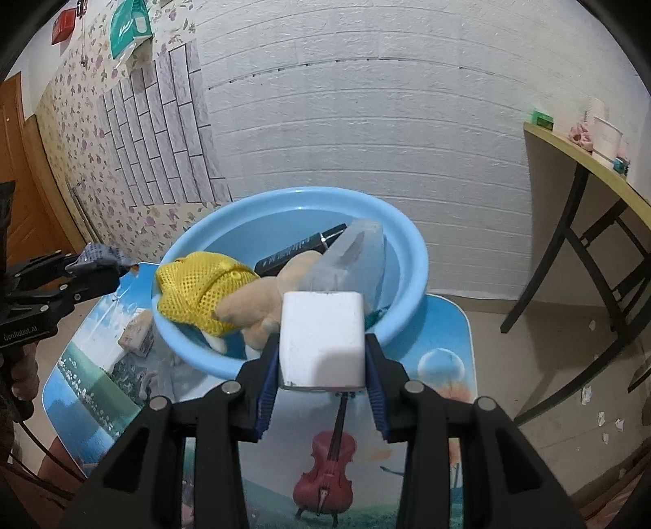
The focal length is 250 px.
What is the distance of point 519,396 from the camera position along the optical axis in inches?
22.96

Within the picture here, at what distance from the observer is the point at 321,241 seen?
0.275 m

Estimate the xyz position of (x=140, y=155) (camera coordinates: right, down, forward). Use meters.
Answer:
(-0.724, -0.473, 0.711)

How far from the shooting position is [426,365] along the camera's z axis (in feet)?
0.703

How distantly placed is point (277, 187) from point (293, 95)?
0.955 ft

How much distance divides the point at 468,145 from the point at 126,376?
0.815 m

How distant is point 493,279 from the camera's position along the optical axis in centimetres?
75.5

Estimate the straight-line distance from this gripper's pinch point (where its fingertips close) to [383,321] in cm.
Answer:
4.1

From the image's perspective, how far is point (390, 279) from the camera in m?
0.224

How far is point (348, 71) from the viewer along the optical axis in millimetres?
450

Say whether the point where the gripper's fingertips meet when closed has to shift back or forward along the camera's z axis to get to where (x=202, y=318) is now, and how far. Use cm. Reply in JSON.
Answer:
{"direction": "forward", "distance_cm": 3.8}

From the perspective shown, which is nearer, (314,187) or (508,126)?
(314,187)

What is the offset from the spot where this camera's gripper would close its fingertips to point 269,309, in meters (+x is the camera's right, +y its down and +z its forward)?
(-0.035, -0.014, 0.027)

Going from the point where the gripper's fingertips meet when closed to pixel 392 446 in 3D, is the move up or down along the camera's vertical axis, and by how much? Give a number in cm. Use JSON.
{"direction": "down", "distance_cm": 10.3}

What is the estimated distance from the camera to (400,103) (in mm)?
478

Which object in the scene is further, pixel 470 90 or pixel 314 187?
pixel 470 90

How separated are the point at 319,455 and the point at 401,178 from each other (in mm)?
645

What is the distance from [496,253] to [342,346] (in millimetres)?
821

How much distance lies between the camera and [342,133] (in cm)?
57.0

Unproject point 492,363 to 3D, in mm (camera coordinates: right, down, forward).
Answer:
(610, 319, 703)

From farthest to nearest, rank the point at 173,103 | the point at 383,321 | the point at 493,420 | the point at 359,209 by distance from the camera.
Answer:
the point at 173,103 > the point at 359,209 > the point at 383,321 > the point at 493,420

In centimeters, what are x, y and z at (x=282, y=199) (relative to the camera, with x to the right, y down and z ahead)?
(-5.2, -9.7, 30.9)

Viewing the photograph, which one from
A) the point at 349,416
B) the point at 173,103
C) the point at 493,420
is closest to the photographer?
the point at 493,420

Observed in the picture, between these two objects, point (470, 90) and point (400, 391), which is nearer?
point (400, 391)

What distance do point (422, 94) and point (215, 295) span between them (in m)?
0.610

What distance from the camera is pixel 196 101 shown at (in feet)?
1.811

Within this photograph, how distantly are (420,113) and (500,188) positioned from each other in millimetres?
307
